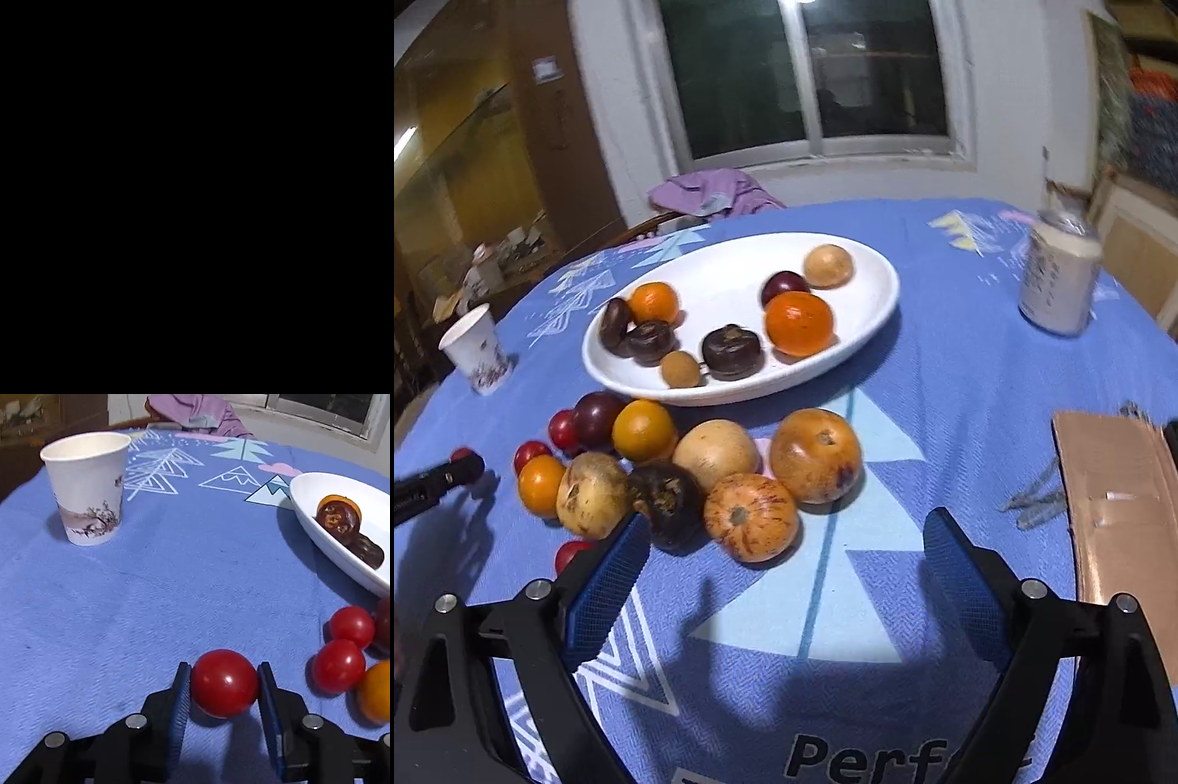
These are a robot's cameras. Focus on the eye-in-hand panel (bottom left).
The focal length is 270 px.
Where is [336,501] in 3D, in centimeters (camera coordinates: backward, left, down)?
(-20.3, -12.1, -7.8)

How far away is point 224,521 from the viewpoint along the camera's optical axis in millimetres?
259

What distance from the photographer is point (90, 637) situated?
15.6 cm

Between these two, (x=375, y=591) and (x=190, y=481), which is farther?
(x=190, y=481)

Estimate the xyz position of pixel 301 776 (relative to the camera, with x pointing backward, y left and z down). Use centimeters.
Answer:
(-6.0, -2.9, 5.4)

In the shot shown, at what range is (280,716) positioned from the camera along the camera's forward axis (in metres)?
0.079

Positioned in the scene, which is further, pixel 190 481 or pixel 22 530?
pixel 190 481

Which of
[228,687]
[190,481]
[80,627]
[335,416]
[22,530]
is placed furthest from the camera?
[335,416]

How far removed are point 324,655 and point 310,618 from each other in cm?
4.9

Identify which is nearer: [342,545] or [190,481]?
[342,545]

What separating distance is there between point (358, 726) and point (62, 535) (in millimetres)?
273

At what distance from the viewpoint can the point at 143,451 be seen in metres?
0.387

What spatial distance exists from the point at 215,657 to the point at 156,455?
1.201 ft

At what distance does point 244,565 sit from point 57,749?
0.185 meters

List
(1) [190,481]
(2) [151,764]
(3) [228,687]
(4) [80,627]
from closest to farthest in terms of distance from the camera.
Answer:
(2) [151,764] → (3) [228,687] → (4) [80,627] → (1) [190,481]

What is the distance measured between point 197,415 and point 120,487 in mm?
887

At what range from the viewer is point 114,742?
0.223 ft

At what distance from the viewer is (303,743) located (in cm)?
6.7

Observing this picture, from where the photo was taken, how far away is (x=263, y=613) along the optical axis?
181 millimetres

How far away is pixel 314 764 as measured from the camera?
0.190 feet

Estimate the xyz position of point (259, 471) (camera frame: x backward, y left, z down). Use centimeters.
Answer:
(-36.4, -9.0, -17.3)

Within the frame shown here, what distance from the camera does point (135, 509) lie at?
266 millimetres

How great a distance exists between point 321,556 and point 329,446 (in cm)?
124.9
